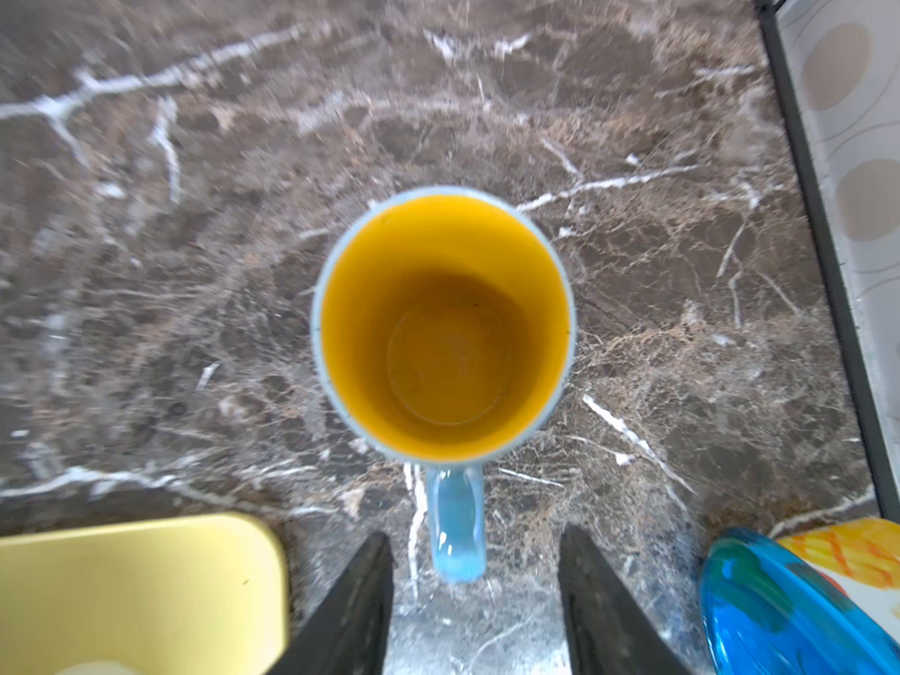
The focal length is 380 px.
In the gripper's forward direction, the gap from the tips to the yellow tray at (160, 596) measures 6 cm.
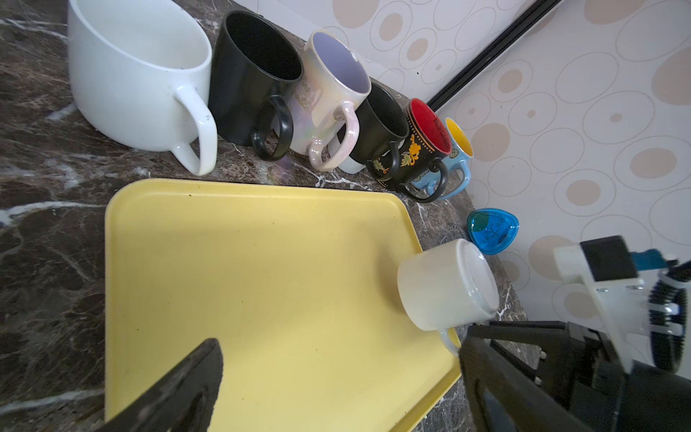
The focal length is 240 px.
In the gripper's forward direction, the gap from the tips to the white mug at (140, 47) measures 19 cm.
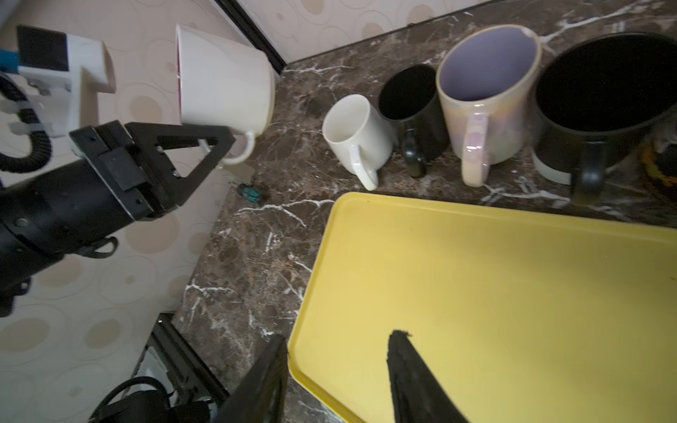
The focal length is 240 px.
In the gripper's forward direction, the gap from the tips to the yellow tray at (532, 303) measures 11 cm.
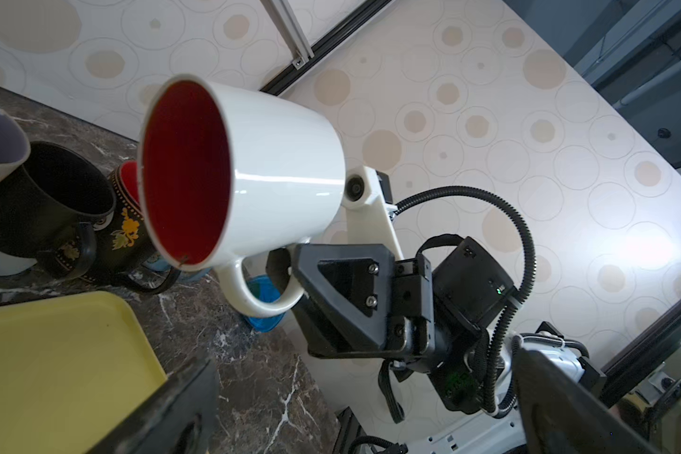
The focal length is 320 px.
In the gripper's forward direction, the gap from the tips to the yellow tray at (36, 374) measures 12 cm.
